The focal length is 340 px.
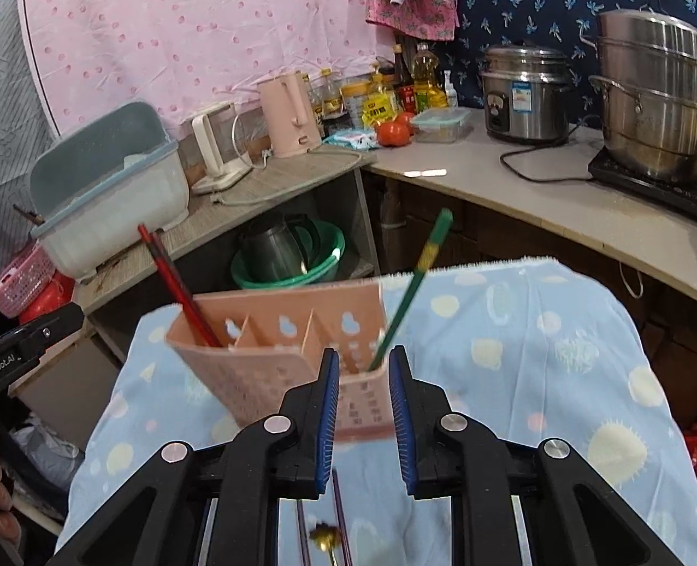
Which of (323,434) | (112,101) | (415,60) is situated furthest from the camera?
(415,60)

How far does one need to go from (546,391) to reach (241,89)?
105.3cm

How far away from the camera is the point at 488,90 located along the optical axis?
2.364ft

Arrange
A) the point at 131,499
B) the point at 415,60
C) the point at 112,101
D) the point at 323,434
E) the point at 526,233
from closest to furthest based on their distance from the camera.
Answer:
1. the point at 131,499
2. the point at 323,434
3. the point at 526,233
4. the point at 112,101
5. the point at 415,60

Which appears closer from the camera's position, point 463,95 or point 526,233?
point 526,233

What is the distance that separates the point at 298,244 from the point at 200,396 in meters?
0.603

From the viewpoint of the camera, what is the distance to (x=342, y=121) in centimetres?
100.3

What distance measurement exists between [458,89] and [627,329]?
1.219 metres

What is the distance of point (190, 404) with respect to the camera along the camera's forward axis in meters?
0.383

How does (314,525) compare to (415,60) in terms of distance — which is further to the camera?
(415,60)

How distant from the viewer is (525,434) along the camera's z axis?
0.856 ft

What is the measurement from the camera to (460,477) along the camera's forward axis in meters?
0.062

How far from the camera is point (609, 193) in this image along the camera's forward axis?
0.500m

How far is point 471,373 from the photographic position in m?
0.324

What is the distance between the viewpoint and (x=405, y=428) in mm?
80

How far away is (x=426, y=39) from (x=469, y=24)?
0.176 m

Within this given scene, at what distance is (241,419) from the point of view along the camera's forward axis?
1.092 ft

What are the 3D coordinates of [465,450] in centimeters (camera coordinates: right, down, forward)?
(2.5, 3.7, 6.5)

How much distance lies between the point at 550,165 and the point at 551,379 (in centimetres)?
55.5

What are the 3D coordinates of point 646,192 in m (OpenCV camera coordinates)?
(0.560, -0.169, 0.436)

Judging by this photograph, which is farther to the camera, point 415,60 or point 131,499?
point 415,60

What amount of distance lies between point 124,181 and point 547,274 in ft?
2.577

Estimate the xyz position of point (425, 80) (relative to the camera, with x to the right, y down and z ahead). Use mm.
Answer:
(244, -660, 941)
